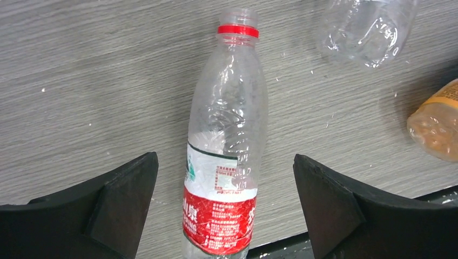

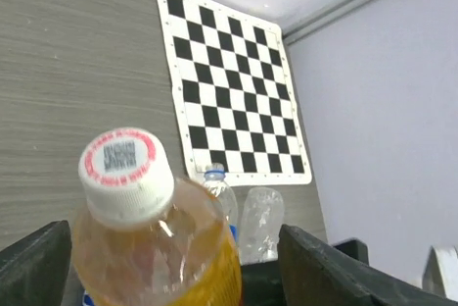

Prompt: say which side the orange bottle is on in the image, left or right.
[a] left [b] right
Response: [a] left

